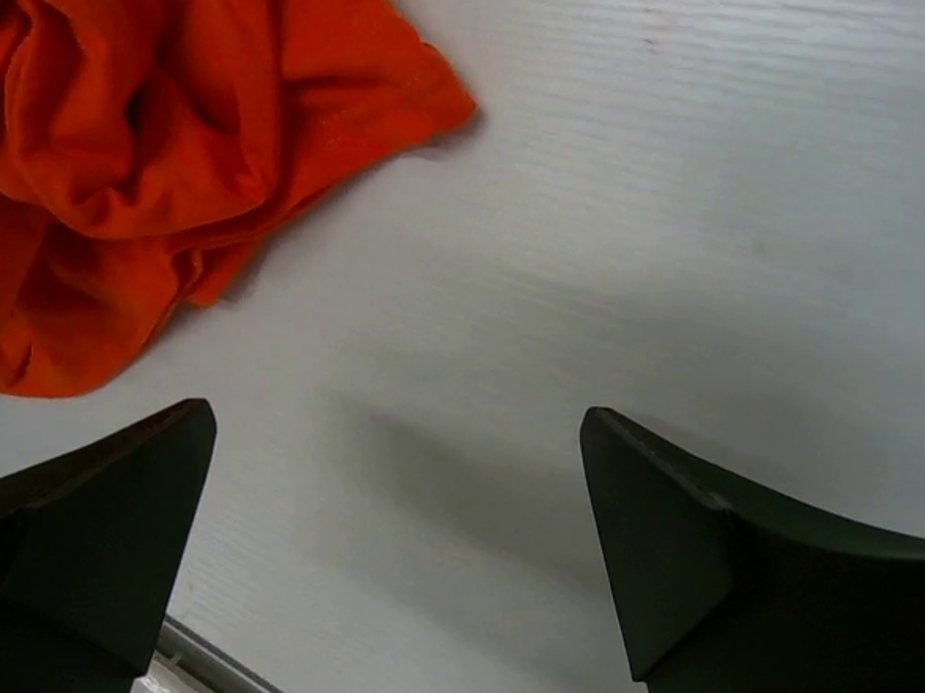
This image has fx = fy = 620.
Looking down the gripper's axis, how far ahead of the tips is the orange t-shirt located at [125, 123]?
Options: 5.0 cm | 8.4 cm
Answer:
8.4 cm
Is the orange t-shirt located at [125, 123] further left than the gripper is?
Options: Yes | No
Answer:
Yes
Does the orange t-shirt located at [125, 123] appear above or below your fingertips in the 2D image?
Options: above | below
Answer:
above
